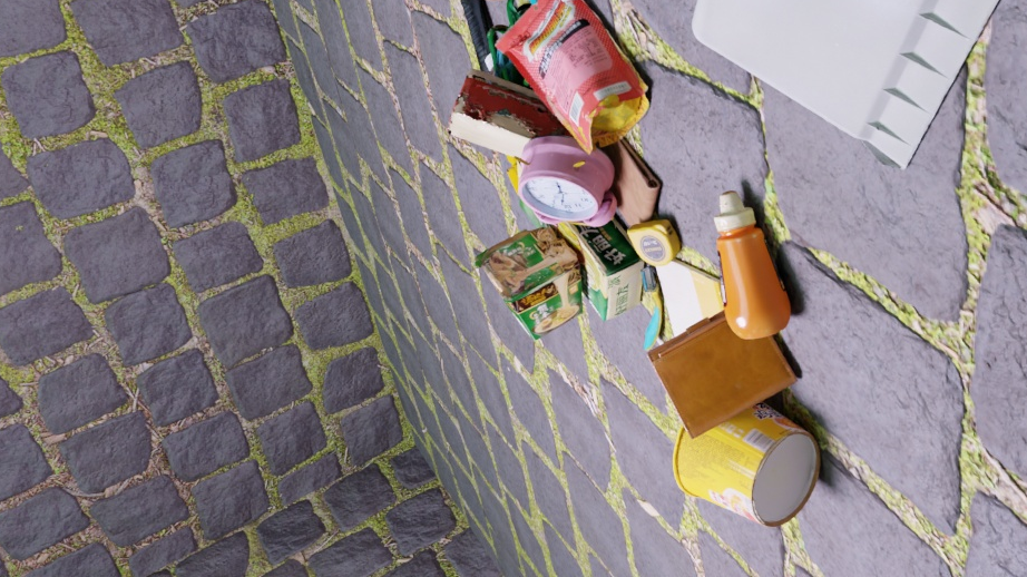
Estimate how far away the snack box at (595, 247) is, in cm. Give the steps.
Opposite edges: (514, 158), (617, 316)
True span ≈ 25.8 cm
Span in pixels = sqrt((617 - 514)^2 + (316 - 158)^2) = 189 px
Focal length ≈ 1020 px
Depth = focal length * true span / span in pixels = 1020 * 25.8 / 189 = 139.2 cm
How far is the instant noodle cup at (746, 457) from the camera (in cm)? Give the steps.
Opposite edges: (672, 464), (820, 464)
True span ≈ 16.3 cm
Span in pixels = 820 - 672 = 148 px
Depth = focal length * true span / span in pixels = 1020 * 16.3 / 148 = 112.3 cm
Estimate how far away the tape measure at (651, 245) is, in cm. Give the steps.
Opposite edges: (640, 223), (665, 265)
True span ≈ 5.9 cm
Span in pixels = sqrt((665 - 640)^2 + (265 - 223)^2) = 49 px
Depth = focal length * true span / span in pixels = 1020 * 5.9 / 49 = 122.8 cm
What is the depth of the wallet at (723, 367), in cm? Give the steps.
Opposite edges: (668, 396), (776, 339)
True span ≈ 13.2 cm
Span in pixels = sqrt((776 - 668)^2 + (396 - 339)^2) = 122 px
Depth = focal length * true span / span in pixels = 1020 * 13.2 / 122 = 110.4 cm
